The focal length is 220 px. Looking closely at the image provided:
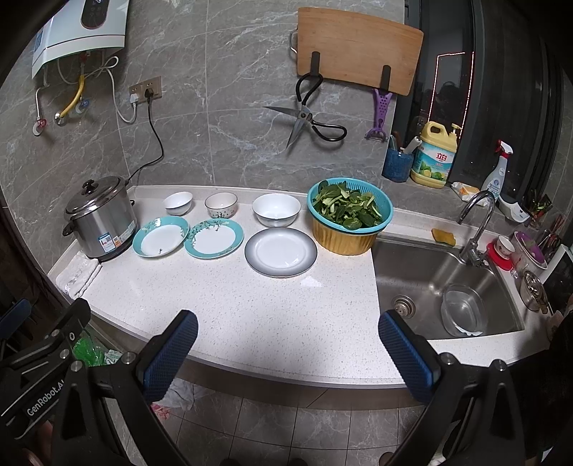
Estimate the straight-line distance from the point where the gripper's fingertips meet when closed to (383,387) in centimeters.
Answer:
42.4

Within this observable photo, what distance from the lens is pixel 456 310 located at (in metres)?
0.713

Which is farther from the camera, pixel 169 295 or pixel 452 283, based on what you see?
pixel 452 283

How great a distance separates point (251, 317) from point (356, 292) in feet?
0.919

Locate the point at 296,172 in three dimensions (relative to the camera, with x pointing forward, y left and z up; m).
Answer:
(0.740, -0.030, 0.265)

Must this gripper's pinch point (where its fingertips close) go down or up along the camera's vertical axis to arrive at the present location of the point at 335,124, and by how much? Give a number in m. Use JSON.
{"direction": "up", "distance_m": 0.421}

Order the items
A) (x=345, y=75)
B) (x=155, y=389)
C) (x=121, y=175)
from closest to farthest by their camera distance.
(x=155, y=389)
(x=345, y=75)
(x=121, y=175)

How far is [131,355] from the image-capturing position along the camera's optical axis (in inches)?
2.61

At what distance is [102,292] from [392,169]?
3.389ft

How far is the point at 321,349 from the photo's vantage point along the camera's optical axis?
43.9 centimetres

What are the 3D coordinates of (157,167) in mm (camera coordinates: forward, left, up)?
(772, 558, 344)

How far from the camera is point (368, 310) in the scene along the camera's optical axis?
1.699ft

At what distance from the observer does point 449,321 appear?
688mm

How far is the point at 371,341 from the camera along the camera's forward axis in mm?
454

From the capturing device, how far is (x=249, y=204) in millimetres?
833

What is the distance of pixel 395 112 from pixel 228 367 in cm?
91.1

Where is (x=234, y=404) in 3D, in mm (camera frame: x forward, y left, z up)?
(1034, 319, -922)

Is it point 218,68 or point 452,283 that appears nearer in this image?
point 218,68

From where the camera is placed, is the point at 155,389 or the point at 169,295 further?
the point at 169,295

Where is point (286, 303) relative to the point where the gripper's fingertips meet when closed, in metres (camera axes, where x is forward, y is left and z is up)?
(0.398, 0.004, -0.098)

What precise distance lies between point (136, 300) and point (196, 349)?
23.9 cm

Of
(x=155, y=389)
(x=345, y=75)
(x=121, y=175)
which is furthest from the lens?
(x=121, y=175)

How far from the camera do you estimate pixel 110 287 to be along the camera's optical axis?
0.499 metres

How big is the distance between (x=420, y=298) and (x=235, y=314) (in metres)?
0.789

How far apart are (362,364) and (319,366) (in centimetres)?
9.5

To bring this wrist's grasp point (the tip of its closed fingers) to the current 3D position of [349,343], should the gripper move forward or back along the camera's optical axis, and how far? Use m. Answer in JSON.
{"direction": "forward", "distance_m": 0.321}

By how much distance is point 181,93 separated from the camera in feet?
1.844
